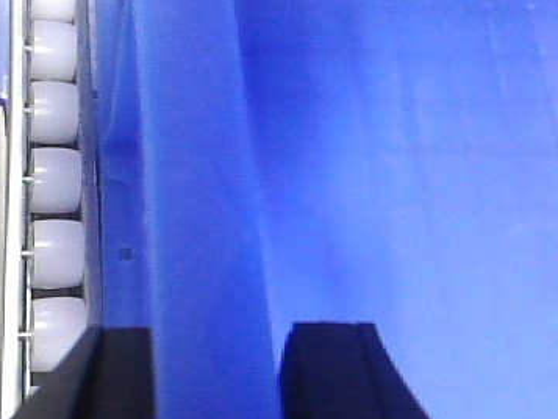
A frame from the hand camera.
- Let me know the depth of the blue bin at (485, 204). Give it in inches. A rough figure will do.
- 12 in
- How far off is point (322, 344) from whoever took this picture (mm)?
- 101 mm
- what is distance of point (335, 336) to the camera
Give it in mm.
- 103 mm
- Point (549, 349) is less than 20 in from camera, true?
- yes
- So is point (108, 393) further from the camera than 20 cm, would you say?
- no
